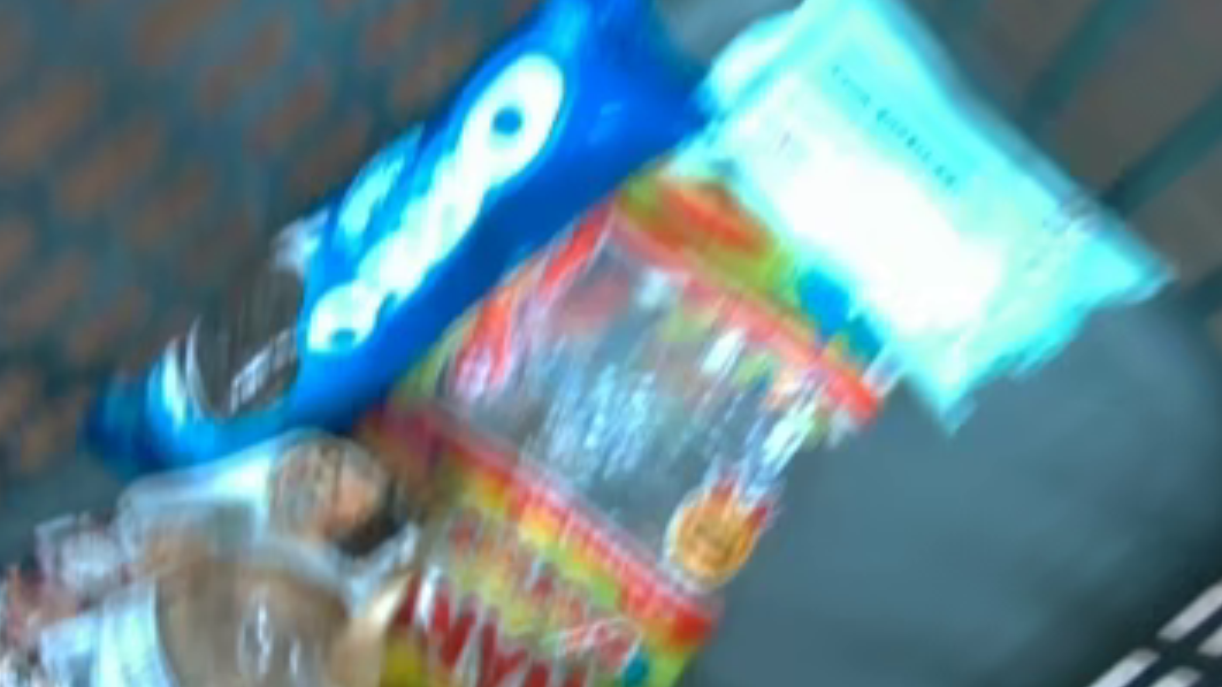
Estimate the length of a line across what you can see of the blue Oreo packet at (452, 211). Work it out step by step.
Actual size ≈ 17.7 cm
Edges: (176, 464), (658, 24)
Size in pixels = √((658 − 176)² + (464 − 24)²) = 653 px
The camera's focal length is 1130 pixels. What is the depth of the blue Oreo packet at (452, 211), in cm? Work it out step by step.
Distance = focal length × actual size ÷ size in pixels = 1130 × 17.7 ÷ 653 = 30.6 cm
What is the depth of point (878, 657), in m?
0.34
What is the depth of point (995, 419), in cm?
33.8
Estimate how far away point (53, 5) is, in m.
0.21
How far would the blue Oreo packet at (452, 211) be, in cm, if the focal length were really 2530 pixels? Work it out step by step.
Distance = focal length × actual size ÷ size in pixels = 2530 × 17.7 ÷ 653 = 68.6 cm
